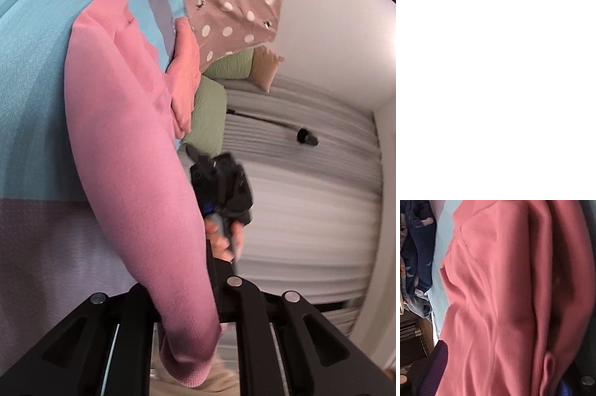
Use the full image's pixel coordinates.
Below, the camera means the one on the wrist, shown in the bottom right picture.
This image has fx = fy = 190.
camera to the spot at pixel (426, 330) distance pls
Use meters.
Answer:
4.453 m.
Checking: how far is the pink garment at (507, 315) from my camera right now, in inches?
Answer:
3.4 in.
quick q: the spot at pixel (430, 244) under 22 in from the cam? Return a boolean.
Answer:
True
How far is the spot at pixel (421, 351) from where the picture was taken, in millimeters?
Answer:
5299 mm.
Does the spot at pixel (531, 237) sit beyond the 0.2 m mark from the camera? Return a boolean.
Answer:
False
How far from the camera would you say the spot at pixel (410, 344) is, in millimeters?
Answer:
5155 mm.
